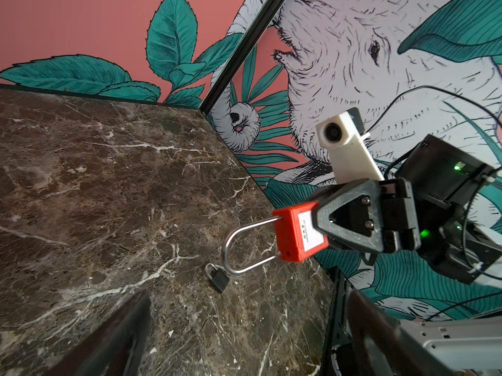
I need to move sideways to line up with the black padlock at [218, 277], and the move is 2 in to the left.
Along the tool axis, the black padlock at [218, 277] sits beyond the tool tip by 8 in.
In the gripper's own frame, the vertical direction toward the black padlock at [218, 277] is down.
